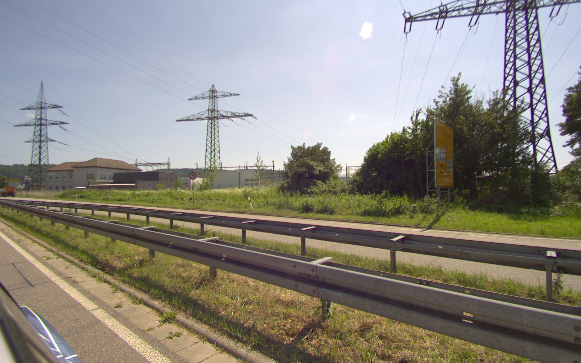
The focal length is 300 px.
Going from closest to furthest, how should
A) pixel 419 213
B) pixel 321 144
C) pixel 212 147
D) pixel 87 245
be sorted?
1. pixel 87 245
2. pixel 419 213
3. pixel 321 144
4. pixel 212 147

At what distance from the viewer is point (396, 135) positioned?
931 inches

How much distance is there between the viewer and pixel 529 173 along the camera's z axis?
67.1 ft

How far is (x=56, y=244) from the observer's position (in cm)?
759

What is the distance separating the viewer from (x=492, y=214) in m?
16.2

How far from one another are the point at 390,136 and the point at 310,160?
1136 centimetres

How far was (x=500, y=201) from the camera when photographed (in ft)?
60.6

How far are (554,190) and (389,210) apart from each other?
10.5 metres

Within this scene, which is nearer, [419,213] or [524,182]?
[419,213]

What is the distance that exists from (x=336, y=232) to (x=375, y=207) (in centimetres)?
626

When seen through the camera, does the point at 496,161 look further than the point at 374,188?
No

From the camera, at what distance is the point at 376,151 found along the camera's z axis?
87.6 feet

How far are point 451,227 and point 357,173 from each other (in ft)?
46.0

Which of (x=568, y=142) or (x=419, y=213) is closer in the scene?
(x=419, y=213)

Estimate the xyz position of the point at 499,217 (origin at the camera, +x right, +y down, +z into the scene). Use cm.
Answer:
(1065, 180, 1505)

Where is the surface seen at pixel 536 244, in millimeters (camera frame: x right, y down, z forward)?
(7763, 1935, 9369)

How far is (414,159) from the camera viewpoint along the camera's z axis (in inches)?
964

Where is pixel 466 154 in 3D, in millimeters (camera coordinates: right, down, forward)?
(13663, -1901, 22912)

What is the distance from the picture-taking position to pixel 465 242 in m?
9.71

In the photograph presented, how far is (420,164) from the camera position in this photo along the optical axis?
77.4ft

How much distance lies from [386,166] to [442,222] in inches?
455

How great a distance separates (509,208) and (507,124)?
562 centimetres

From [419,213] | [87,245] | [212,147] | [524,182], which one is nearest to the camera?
[87,245]
